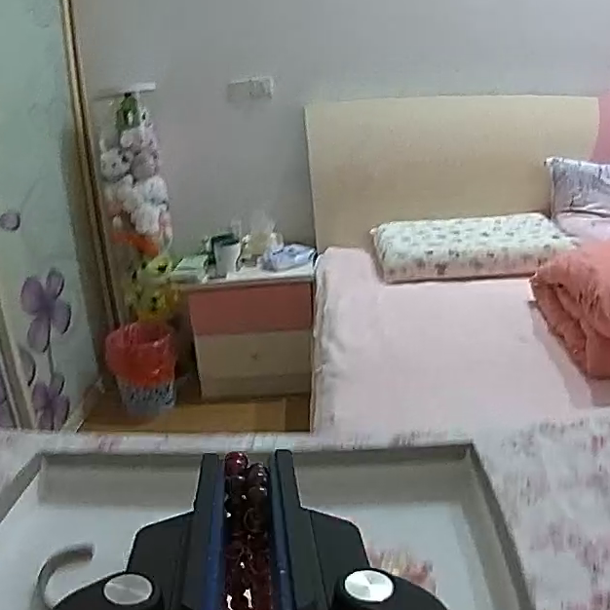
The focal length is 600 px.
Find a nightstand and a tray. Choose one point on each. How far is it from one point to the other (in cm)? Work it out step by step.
Nightstand: at (249, 323), depth ≈ 212.4 cm
Tray: at (418, 503), depth ≈ 38.5 cm
Offset in the image plane ≈ 15.5 cm
Depth offset = 212.4 - 38.5 = 173.9 cm
Straight-line distance = √(offset in the image plane² + depth offset²) = √(15.5² + 173.9²) = 174.6 cm
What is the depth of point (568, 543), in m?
0.320
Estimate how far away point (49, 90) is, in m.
2.029
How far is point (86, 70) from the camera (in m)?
2.248
